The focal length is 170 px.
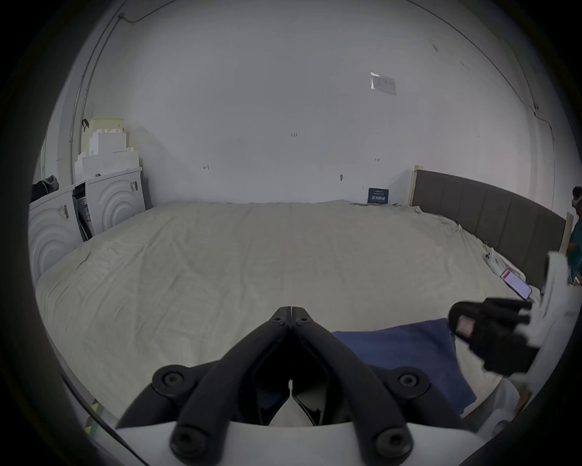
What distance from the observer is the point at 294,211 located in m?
0.892

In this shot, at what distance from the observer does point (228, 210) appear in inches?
35.50

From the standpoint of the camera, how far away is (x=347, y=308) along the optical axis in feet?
1.006

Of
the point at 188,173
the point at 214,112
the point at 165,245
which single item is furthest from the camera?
the point at 188,173

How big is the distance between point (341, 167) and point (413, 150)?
655 millimetres

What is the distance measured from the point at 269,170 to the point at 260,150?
6.04 inches

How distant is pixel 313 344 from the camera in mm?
69

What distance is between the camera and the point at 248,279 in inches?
14.91

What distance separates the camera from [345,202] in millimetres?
1109

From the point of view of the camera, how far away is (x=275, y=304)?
12.43 inches

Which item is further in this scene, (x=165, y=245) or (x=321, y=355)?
(x=165, y=245)

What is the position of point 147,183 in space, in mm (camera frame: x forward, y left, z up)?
(1125, 1277, 441)

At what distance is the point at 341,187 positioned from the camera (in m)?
1.171

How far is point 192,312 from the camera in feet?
0.897

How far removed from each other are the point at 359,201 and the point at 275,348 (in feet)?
4.221

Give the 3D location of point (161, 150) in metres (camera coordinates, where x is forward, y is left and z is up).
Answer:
(1.031, 1.059, 0.676)

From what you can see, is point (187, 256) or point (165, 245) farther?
point (165, 245)

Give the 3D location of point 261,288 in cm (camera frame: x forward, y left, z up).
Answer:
(35.6, 6.5, -11.9)

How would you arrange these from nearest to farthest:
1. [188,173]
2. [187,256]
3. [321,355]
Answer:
1. [321,355]
2. [187,256]
3. [188,173]

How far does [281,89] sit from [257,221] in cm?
94.3

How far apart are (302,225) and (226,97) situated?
1.079 meters

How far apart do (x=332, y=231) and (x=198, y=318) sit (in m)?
0.531

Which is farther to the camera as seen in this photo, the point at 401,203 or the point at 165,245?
the point at 401,203
